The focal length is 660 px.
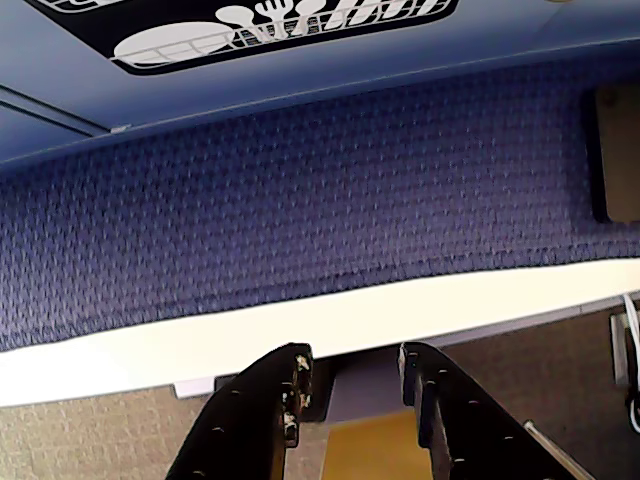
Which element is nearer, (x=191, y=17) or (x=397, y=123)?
(x=191, y=17)

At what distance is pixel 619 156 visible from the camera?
28.5cm

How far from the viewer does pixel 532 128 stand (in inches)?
11.49

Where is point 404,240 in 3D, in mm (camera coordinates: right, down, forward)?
(28, 1, 298)

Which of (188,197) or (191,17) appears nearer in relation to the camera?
(191,17)

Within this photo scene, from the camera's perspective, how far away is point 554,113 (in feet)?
0.95

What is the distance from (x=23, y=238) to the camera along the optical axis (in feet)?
0.99

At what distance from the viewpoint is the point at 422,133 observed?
0.960 feet

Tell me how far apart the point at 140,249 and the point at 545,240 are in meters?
0.19

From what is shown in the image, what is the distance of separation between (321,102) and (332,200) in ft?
0.14

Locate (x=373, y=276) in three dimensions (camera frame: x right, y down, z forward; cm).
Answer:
(1.4, 1.8, 30.1)

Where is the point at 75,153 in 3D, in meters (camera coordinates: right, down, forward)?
(-0.124, -0.039, 0.296)

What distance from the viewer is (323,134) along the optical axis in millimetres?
293

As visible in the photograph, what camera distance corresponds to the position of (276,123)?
0.29 metres

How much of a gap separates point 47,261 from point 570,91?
25.5 centimetres

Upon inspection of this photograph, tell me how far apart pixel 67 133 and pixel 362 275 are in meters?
0.14

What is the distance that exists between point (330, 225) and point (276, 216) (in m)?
0.03

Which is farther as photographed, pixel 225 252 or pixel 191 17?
pixel 225 252

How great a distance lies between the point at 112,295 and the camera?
0.30 m

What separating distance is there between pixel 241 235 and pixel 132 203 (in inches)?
2.07

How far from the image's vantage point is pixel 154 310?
30.6cm
